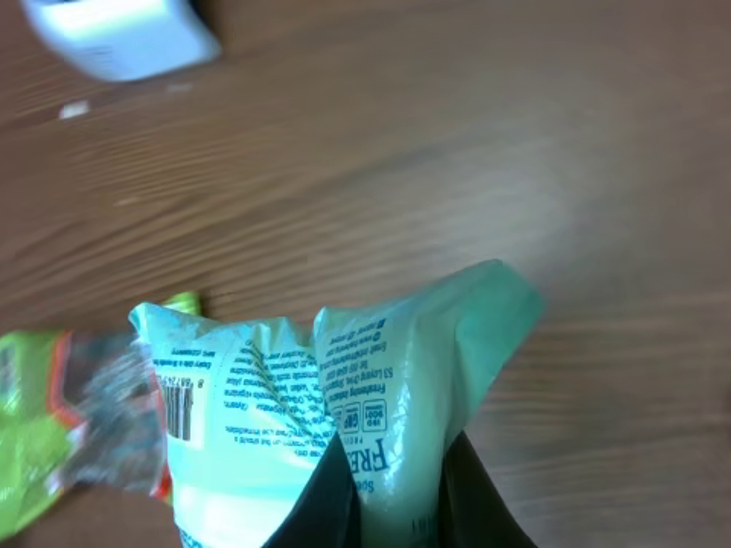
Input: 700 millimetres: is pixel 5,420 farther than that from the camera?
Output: Nope
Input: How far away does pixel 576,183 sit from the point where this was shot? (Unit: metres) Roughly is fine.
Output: Pixel 576,183 is at a depth of 0.29 metres.
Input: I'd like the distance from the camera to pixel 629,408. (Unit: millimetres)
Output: Pixel 629,408 has a depth from the camera of 275 millimetres.
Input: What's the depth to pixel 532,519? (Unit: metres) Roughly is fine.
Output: The camera sees pixel 532,519 at a depth of 0.29 metres.
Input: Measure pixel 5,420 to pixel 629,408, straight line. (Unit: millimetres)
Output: Going straight from pixel 5,420 to pixel 629,408 covers 421 millimetres.
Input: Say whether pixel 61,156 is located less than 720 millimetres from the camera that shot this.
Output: Yep
